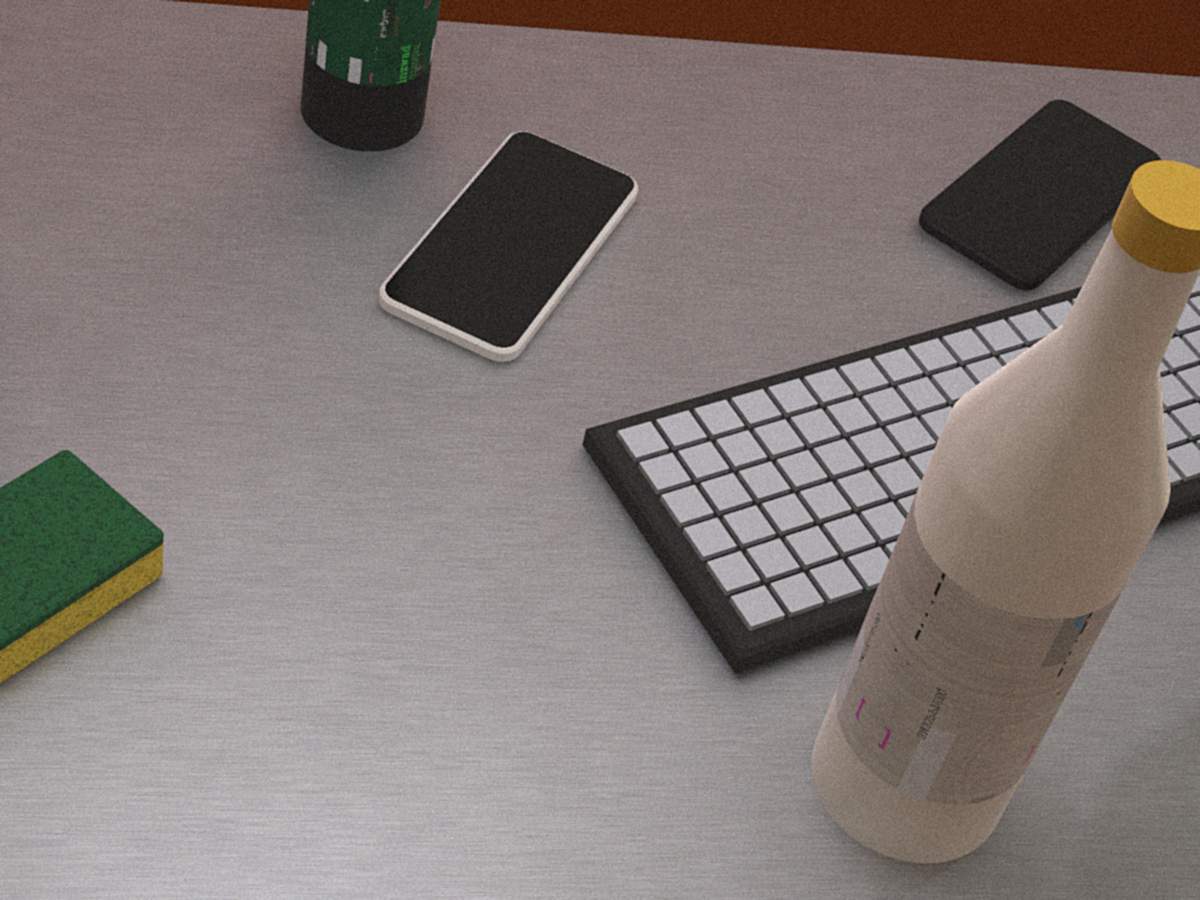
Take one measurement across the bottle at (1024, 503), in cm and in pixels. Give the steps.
Actual size ≈ 7.4 cm
Edges: (931, 457), (1138, 560)
Apparent size = √((1138 − 931)² + (560 − 457)²) = 231 px
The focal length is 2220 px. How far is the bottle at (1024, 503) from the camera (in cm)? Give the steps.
Distance = focal length × actual size / apparent size = 2220 × 7.4 / 231 = 71.1 cm
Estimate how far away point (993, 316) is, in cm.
102.7
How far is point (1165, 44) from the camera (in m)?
2.706
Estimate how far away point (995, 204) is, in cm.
109.2
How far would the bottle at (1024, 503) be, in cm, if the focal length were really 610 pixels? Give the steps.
Distance = focal length × actual size / apparent size = 610 × 7.4 / 231 = 19.5 cm
